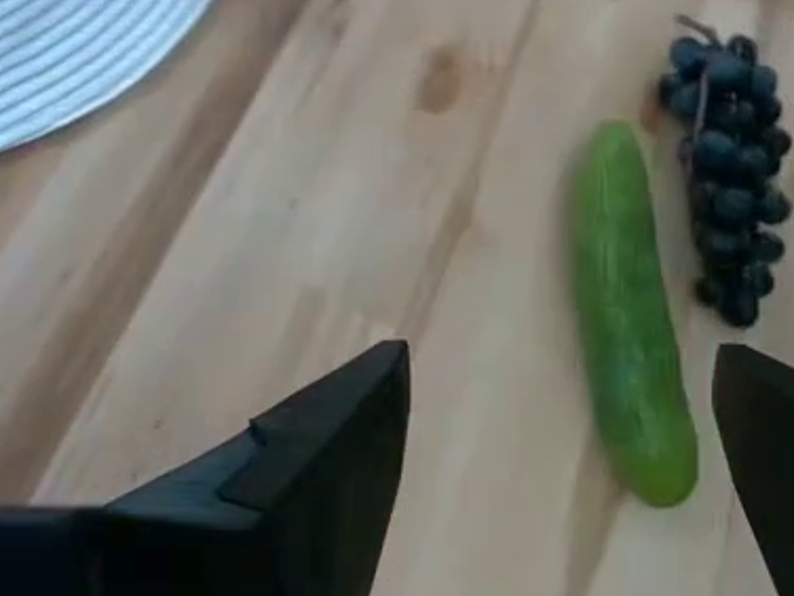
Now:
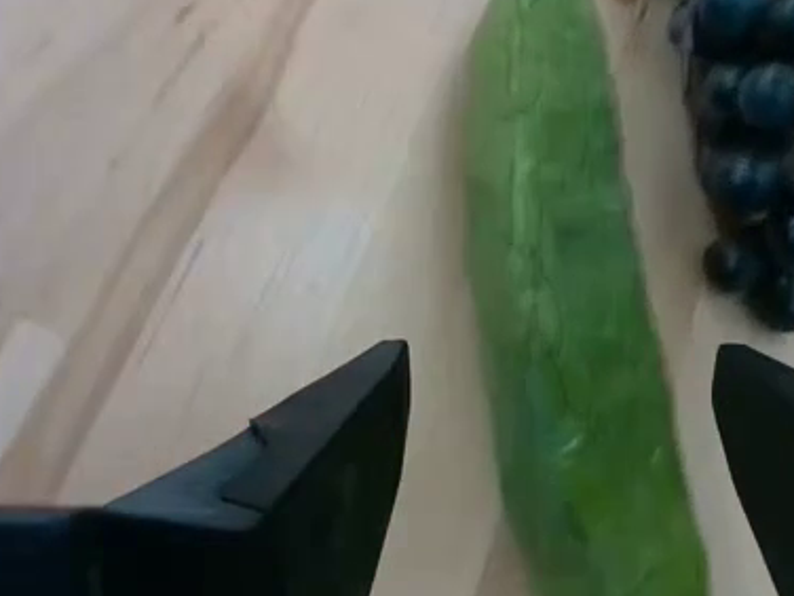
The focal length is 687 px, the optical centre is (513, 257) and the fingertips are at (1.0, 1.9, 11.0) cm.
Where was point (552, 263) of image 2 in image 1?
[625, 297]
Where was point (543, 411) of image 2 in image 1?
[621, 363]
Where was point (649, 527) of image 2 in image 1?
[669, 421]
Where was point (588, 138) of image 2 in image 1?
[642, 232]
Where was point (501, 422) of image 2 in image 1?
[594, 371]
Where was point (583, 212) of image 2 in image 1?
[640, 272]
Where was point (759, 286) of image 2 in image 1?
[727, 302]
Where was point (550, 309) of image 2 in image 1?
[624, 318]
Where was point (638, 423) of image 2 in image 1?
[665, 371]
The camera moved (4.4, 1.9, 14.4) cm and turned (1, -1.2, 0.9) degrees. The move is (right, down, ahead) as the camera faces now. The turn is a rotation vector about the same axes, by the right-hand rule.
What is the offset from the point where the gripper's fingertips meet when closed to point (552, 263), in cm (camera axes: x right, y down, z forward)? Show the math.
Same point in image 1: (625, 297)
Lens distortion: small
Corrected for the turn = (625, 297) rotated by (-1, 1.2, -0.9) degrees = (641, 307)
Disparity in x = 641 - 552 = 89 px
Pixels from centre = 641 - 513 = 128 px
Depth = (focal length * move right - pixels from centre * move ahead) / disparity = (687 * 4.4 - 128 * 14.4) / 89 = (3022.8 - 1843.2) / 89 = 1179.6 / 89 = 13.3 cm
Right of the camera = (x - centre x) * depth / focal length = (552 - 513) * 13.3 / 687 = 0.8 cm
Down from the camera = (y - centre y) * depth / focal length = (263 - 257) * 13.3 / 687 = 0.1 cm
From the fingertips = (right, down, depth) - fingertips = (0.8, 0.1, 13.3) - (1.0, 1.9, 11.0) = (-0.2, -1.8, 2.3) cm
Would closing now pinch that exact spot? no
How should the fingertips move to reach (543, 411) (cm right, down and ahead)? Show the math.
Same point in image 1: (621, 363)
Lens distortion: small
Corrected for the turn = (621, 363) rotated by (-1, 1.2, -0.9) degrees = (638, 374)
Disparity in x = 638 - 543 = 95 px
Pixels from centre = 638 - 513 = 125 px
Depth = (focal length * move right - pixels from centre * move ahead) / disparity = (687 * 4.4 - 125 * 14.4) / 95 = (3022.8 - 1800) / 95 = 1222.8 / 95 = 12.9 cm
Right of the camera = (x - centre x) * depth / focal length = (543 - 513) * 12.9 / 687 = 0.6 cm
Down from the camera = (y - centre y) * depth / focal length = (411 - 257) * 12.9 / 687 = 2.9 cm
From the fingertips = (right, down, depth) - fingertips = (0.6, 2.9, 12.9) - (1.0, 1.9, 11.0) = (-0.4, 1.0, 1.9) cm
Would closing now pinch that exact spot? maybe
